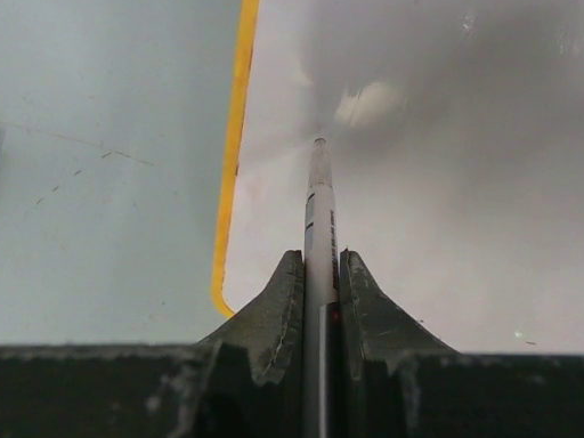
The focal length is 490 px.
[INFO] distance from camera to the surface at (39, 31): 30.8 cm
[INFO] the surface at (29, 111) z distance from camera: 30.3 cm
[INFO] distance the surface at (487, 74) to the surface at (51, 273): 25.6 cm
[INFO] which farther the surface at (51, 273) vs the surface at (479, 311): the surface at (51, 273)
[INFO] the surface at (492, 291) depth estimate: 23.8 cm
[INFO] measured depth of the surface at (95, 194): 29.9 cm
